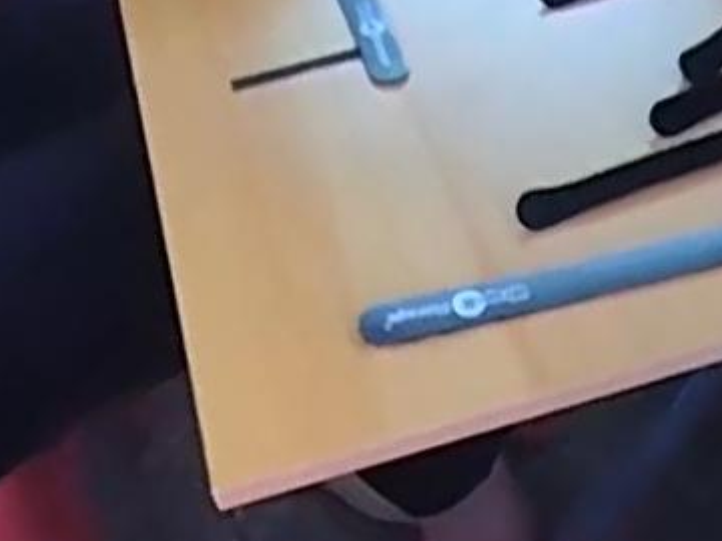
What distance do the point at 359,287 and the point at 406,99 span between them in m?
0.135

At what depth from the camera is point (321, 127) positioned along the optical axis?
1.803 feet

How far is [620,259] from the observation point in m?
0.470

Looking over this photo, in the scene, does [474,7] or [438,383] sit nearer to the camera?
[438,383]

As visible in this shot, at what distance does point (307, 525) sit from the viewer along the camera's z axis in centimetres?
99.1

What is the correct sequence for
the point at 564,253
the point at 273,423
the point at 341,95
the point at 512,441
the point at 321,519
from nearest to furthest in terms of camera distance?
the point at 273,423, the point at 564,253, the point at 341,95, the point at 512,441, the point at 321,519

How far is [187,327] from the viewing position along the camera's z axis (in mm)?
462

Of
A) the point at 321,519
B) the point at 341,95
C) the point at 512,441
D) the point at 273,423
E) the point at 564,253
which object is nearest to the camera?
the point at 273,423

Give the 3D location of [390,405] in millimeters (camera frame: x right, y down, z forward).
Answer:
(11, 50, 426)

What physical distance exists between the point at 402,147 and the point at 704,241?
0.144 m

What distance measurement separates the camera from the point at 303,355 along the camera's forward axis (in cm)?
44.3

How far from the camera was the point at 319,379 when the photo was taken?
0.434m

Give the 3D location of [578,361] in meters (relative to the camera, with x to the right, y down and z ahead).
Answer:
(0.082, 0.035, 0.433)

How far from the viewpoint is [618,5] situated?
605mm

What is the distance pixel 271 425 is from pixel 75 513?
1.353 ft

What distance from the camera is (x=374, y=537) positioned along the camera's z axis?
38.82 inches

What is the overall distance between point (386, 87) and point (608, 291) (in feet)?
0.572

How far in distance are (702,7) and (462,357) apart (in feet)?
0.891

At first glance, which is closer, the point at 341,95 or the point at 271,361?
the point at 271,361

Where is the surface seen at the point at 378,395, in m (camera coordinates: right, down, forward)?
(0.007, 0.046, 0.429)

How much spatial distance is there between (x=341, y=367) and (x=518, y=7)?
0.264 metres

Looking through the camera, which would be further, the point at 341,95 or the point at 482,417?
the point at 341,95

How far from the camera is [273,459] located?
0.413m
